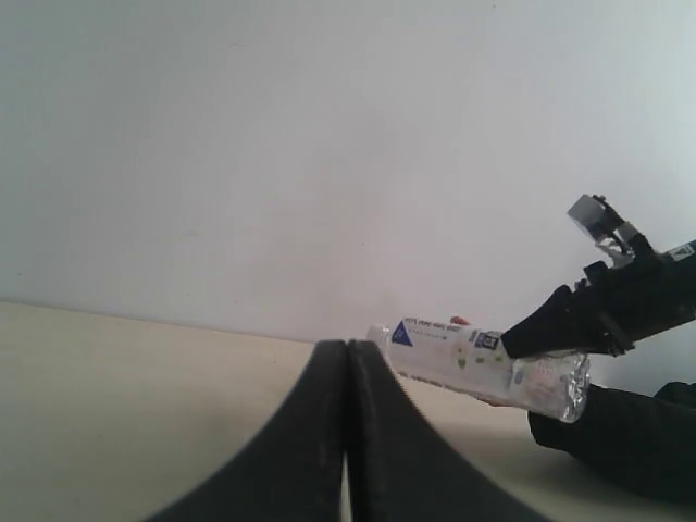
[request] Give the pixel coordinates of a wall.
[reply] (327, 163)
